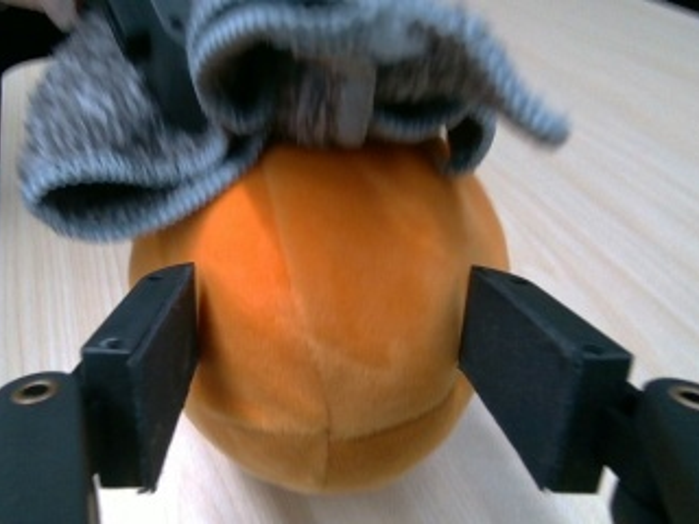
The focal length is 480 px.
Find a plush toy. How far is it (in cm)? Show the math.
Location: (317, 201)
Edges: (29, 122), (467, 282)
Span in pixels = sqrt((467 - 29)^2 + (282 - 122)^2) = 466 px
Real span: about 9.7 cm
Distance = focal length * real span / span in pixels = 480 * 9.7 / 466 = 10.0 cm
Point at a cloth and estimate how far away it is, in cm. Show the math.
Location: (337, 73)
Edges: (27, 140), (501, 48)
Span in pixels = sqrt((501 - 27)^2 + (140 - 48)^2) = 483 px
Real span: about 9.2 cm
Distance = focal length * real span / span in pixels = 480 * 9.2 / 483 = 9.1 cm
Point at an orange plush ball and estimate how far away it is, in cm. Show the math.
Location: (333, 247)
Edges: (247, 174), (433, 444)
Span in pixels = sqrt((433 - 247)^2 + (444 - 174)^2) = 328 px
Real span: about 7.0 cm
Distance = focal length * real span / span in pixels = 480 * 7.0 / 328 = 10.2 cm
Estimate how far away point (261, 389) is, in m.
0.086
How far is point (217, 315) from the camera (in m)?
0.089
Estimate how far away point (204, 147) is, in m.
0.104
